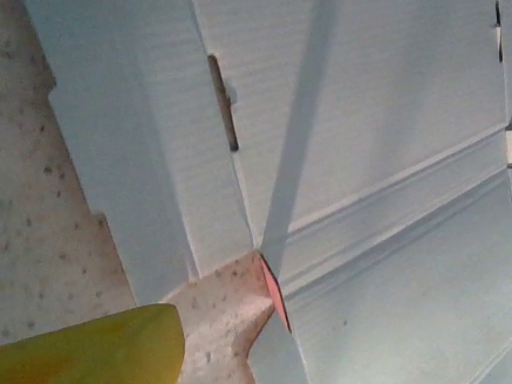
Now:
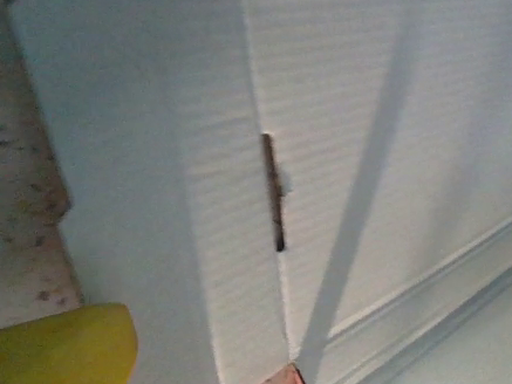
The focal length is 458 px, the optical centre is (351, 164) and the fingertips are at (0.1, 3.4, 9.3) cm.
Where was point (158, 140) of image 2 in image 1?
[122, 53]
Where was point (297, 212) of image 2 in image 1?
[244, 120]
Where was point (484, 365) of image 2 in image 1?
[452, 275]
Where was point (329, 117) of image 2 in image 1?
[265, 43]
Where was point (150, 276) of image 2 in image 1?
[126, 159]
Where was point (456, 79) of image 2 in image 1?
[384, 14]
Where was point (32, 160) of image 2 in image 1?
[31, 68]
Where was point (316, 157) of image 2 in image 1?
[257, 75]
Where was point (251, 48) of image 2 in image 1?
out of view
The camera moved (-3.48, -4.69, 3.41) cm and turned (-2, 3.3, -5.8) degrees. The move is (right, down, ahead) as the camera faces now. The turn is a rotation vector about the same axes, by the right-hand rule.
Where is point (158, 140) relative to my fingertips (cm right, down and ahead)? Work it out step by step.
In image 1: (122, 53)
Lens distortion: small
With the camera's turn undone = (122, 53) rotated by (2, -3.3, 5.8) degrees = (99, 7)
Disparity in y = 7 − 140 = -133 px
Pixels from centre = 7 − 164 = -157 px
Depth = (focal length × move down − pixels from centre × move ahead) ÷ disparity = (458 × (-4.69) − (-157) × 3.41) ÷ (-133) = (-2148.02 − (-535.37)) ÷ (-133) = -1612.65 ÷ (-133) = 12.1 cm
Right of the camera = (x − centre x) × depth ÷ focal length = (158 − 351) × 12.1 ÷ 458 = -5.1 cm
Down from the camera = (y − centre y) × depth ÷ focal length = (140 − 164) × 12.1 ÷ 458 = -0.6 cm
Offset = (right, down, depth) − fingertips = (-5.1, -0.6, 12.1) − (0.1, 3.4, 9.3) = (-5.2, -4.0, 2.8) cm
Would the fingertips close on that exact spot? no
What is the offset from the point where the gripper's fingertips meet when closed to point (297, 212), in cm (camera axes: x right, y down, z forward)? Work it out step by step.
In image 1: (244, 120)
Lens distortion: small
With the camera's turn undone = (244, 120) rotated by (2, -3.3, 5.8) degrees = (221, 91)
Disparity in y = 91 − 212 = -121 px
Pixels from centre = 91 − 164 = -73 px
Depth = (focal length × move down − pixels from centre × move ahead) ÷ disparity = (458 × (-4.69) − (-73) × 3.41) ÷ (-121) = (-2148.02 − (-248.93)) ÷ (-121) = -1899.09 ÷ (-121) = 15.7 cm
Right of the camera = (x − centre x) × depth ÷ focal length = (297 − 351) × 15.7 ÷ 458 = -1.9 cm
Down from the camera = (y − centre y) × depth ÷ focal length = (212 − 164) × 15.7 ÷ 458 = 1.6 cm
Offset = (right, down, depth) − fingertips = (-1.9, 1.6, 15.7) − (0.1, 3.4, 9.3) = (-2.0, -1.8, 6.4) cm
Would the fingertips close on that exact spot? no
